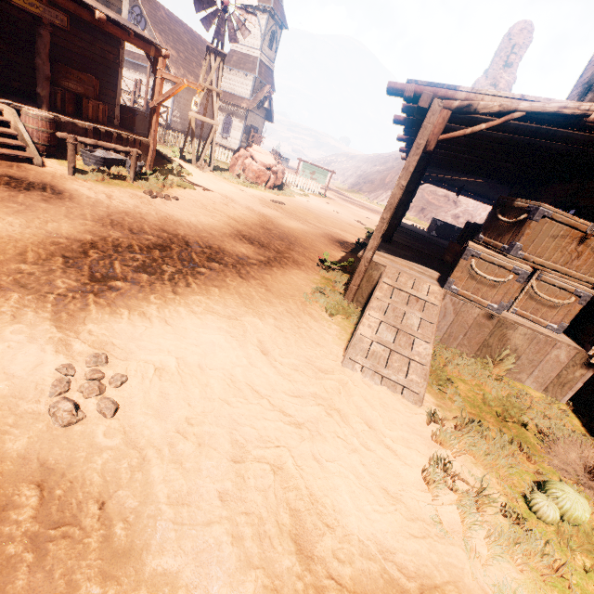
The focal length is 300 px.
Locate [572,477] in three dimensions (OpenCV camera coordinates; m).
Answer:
(3.01, 1.98, 3.25)

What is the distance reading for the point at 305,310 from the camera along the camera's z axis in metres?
4.95

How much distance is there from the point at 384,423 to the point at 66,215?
19.4 feet

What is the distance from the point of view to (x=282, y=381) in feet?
10.4

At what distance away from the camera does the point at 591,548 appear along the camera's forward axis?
8.12ft

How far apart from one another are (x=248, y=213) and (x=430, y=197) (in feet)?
144

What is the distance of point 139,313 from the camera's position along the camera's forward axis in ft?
11.2

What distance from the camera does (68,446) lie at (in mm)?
1954

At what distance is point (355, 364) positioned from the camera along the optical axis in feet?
12.8

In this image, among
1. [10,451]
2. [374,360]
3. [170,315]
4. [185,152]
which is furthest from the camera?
[185,152]

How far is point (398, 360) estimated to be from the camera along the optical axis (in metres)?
4.05

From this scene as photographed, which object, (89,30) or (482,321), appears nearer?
(482,321)

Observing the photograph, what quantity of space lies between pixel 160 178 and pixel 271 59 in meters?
30.5

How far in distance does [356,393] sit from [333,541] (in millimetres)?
1579

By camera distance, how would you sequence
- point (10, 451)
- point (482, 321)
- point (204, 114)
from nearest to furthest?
1. point (10, 451)
2. point (482, 321)
3. point (204, 114)

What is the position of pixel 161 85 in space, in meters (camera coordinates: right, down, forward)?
(-4.13, -6.45, 9.08)

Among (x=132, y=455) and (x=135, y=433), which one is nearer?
(x=132, y=455)

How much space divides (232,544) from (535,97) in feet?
19.9

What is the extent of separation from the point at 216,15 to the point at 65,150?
32.3 ft

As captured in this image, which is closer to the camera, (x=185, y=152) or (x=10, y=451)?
(x=10, y=451)

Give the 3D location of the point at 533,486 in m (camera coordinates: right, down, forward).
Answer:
(2.32, 1.87, 2.92)

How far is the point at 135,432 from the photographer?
2.19 meters

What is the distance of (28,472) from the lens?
1.76m
